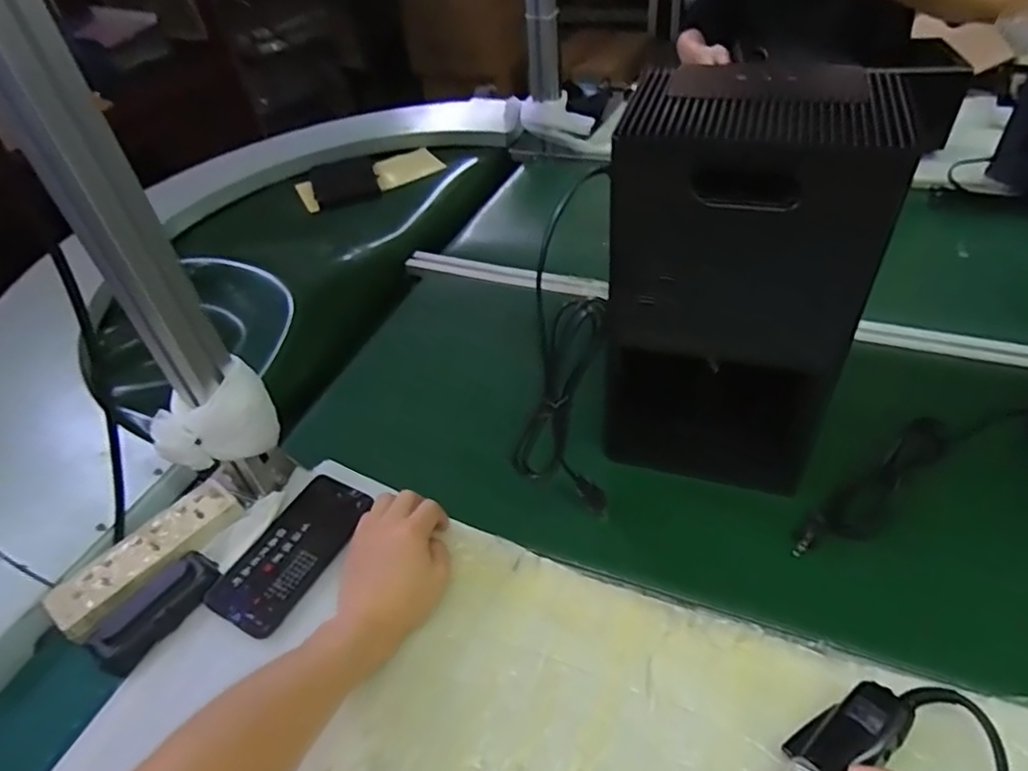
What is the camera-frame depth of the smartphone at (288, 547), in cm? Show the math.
Opposite edges: (346, 485), (232, 622)
Real size across the view ~ 16.3 cm
Apparent size = sqrt((346 - 232)**2 + (622 - 485)**2) = 178 px
Focal length ~ 620 px
Depth = focal length * real size / apparent size = 620 * 16.3 / 178 = 56.8 cm
